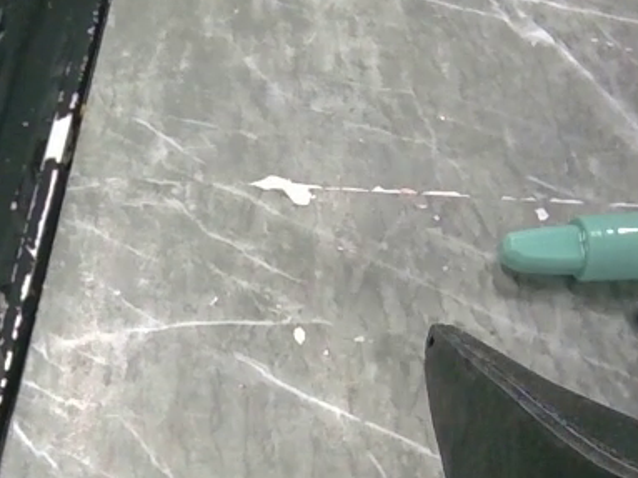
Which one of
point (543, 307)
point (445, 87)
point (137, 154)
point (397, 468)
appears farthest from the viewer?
point (445, 87)

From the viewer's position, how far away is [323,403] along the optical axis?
341mm

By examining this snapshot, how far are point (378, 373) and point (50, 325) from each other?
0.16 m

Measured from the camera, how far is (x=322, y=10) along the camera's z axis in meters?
0.45

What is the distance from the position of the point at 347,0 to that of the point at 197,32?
0.10m

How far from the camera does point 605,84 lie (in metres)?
0.43

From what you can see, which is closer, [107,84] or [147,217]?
[147,217]

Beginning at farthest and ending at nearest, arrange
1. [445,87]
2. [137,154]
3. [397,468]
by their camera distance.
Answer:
[445,87] > [137,154] > [397,468]

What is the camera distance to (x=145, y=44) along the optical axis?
43.6 cm

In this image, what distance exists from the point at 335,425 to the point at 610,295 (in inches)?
5.94

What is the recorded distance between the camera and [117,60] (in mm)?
429

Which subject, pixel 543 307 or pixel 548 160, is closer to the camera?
pixel 543 307

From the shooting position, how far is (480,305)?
366mm

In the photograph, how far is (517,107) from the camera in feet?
1.38

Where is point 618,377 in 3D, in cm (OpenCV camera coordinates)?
(13.8, 6.5, 35.3)

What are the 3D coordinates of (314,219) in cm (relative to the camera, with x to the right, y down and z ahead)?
(-0.4, -1.0, 38.5)

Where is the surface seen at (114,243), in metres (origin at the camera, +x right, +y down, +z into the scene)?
(-0.109, 0.003, 0.373)

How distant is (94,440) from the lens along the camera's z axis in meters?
0.33

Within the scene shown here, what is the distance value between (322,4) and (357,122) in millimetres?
91

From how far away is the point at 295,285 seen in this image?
367 mm

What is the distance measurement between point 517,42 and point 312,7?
0.12 m

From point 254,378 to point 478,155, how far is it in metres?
0.17

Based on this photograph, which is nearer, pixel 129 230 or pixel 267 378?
pixel 267 378
